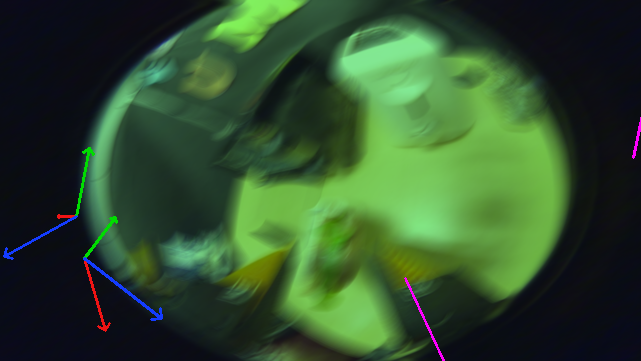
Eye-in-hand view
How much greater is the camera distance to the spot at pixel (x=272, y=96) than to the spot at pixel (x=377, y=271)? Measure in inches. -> 2.4 inches
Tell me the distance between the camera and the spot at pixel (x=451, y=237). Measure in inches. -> 5.3 inches
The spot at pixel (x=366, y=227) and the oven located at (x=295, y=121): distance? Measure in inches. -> 7.7 inches
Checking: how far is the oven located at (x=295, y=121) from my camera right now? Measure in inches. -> 7.2 inches
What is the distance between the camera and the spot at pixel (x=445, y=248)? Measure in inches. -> 5.3 inches
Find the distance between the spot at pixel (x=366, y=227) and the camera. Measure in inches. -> 8.9 inches
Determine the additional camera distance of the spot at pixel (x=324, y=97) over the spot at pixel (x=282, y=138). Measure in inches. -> 1.6 inches
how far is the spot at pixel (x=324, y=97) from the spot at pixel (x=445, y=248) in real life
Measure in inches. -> 11.4 inches
